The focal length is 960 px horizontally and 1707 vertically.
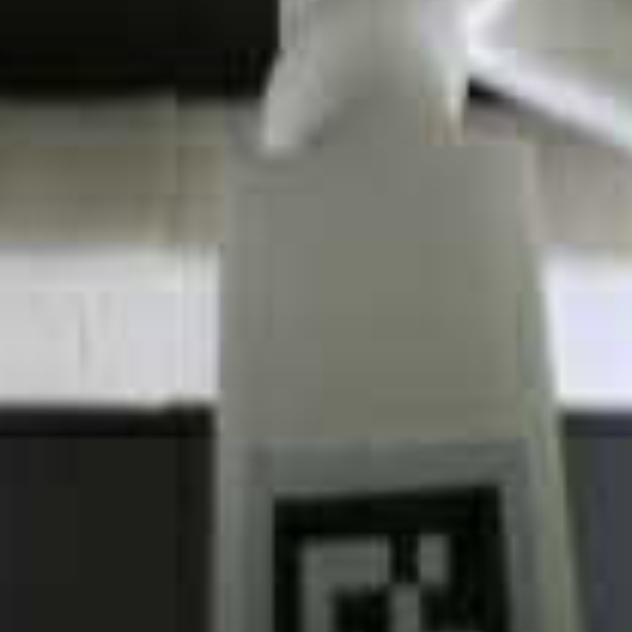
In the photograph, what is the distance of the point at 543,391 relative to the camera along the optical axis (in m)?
0.082

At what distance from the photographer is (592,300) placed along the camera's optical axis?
175 mm

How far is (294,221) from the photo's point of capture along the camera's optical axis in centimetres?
8.9

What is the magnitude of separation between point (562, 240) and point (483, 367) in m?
0.097

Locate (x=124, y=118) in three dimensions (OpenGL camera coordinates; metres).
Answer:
(-0.038, 0.022, -0.193)

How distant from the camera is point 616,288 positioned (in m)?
0.174

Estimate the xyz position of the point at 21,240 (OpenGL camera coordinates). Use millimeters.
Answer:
(-53, 8, -175)

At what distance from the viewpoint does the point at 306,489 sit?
0.265 feet

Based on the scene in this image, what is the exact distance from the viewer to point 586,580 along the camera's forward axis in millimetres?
246

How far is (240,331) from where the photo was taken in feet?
0.281

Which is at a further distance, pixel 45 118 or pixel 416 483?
pixel 45 118

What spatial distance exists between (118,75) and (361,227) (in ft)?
0.387

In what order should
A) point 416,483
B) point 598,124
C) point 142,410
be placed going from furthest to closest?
point 142,410
point 598,124
point 416,483

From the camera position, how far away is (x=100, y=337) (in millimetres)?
179

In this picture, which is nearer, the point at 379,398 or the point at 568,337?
the point at 379,398

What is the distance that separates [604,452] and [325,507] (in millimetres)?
165

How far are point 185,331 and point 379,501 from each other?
0.103 m
